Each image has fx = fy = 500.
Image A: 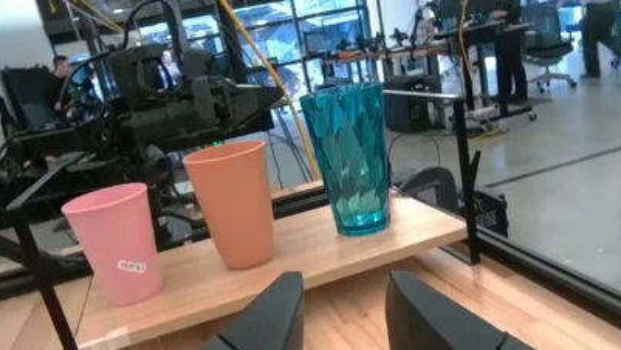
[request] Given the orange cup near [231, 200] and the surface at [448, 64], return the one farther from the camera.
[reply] the surface at [448, 64]
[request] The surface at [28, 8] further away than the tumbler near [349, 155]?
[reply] yes
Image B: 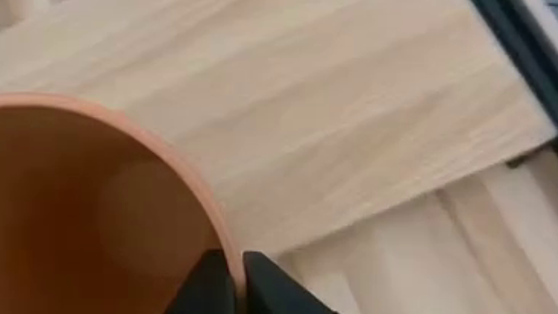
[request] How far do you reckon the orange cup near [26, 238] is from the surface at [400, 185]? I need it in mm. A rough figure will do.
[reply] approximately 180 mm
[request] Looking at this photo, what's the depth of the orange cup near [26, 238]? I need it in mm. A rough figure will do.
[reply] approximately 138 mm
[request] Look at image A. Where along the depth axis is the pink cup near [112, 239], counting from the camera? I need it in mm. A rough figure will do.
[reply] approximately 467 mm
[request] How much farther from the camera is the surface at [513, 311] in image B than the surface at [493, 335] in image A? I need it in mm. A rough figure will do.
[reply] 204 mm
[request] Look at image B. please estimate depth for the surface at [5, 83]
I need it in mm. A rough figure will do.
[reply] approximately 292 mm
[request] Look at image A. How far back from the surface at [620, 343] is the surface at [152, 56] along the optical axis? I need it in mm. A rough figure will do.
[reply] approximately 269 mm
